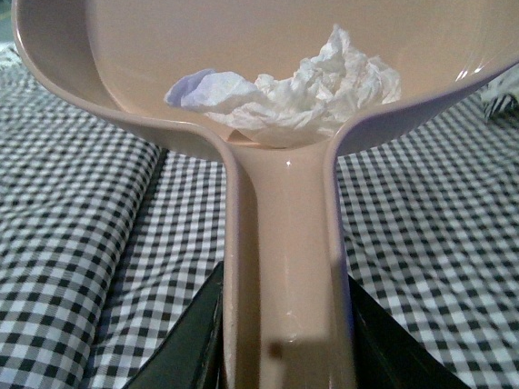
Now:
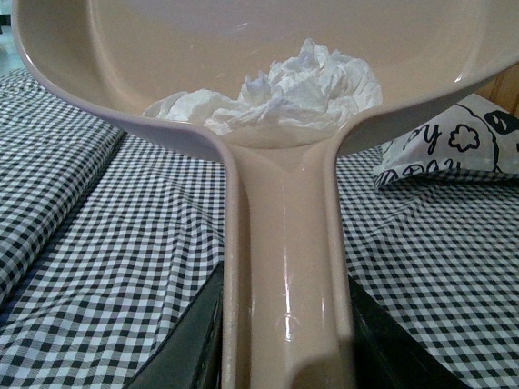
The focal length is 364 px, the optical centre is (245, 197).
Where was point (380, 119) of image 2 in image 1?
on the gripper
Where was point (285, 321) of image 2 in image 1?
moved
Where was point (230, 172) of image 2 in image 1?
moved
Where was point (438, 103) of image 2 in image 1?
on the gripper
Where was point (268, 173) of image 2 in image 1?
moved
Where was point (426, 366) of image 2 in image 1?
on the gripper
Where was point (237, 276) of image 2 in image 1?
on the gripper
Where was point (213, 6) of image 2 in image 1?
out of view
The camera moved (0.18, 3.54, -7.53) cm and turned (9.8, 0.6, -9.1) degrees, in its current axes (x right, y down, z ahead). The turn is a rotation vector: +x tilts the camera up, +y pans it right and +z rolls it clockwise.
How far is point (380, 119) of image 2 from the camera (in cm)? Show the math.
Match in image 1: it moves with the camera, so can't triangulate
Depth by eye ≈ 9.2 cm
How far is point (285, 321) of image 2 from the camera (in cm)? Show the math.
Match in image 1: it moved, so can't triangulate
Depth by eye ≈ 7.7 cm
